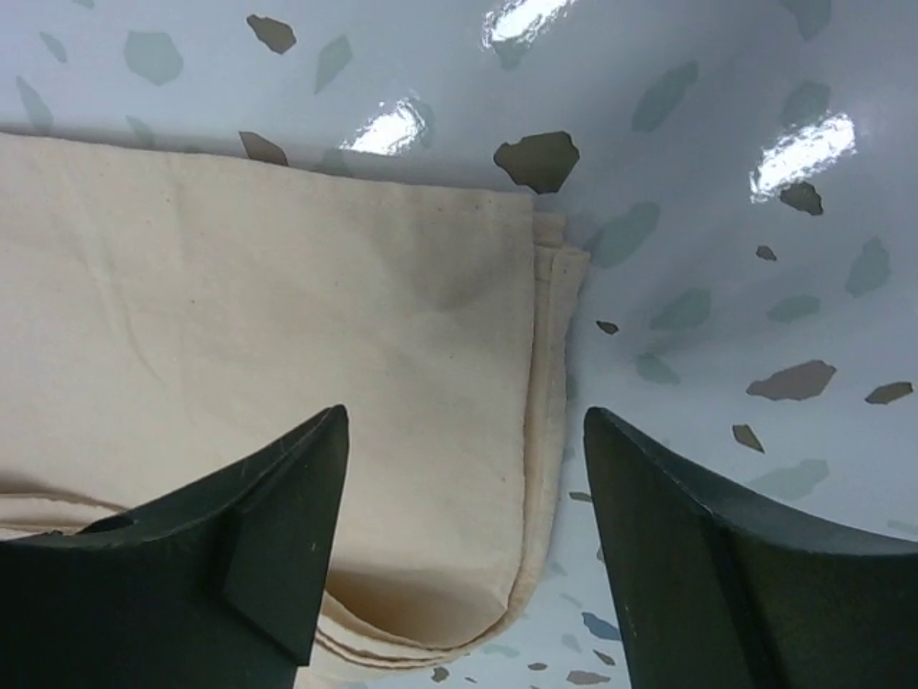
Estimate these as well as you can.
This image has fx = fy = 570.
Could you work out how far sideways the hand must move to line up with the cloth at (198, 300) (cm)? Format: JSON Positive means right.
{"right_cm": -9.2}
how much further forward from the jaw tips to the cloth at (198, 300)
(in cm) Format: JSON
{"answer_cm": 5.5}
